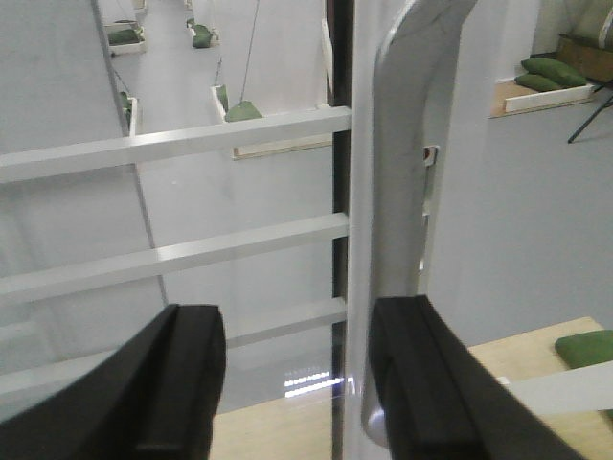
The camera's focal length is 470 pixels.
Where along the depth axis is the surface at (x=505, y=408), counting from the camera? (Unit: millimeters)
77

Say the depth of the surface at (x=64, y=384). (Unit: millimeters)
294

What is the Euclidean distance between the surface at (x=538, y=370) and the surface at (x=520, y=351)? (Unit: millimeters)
52

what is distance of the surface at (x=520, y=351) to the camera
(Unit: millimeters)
1093

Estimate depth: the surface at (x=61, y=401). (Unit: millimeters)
78

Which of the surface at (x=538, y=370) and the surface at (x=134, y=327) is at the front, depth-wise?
surface at (x=134, y=327)

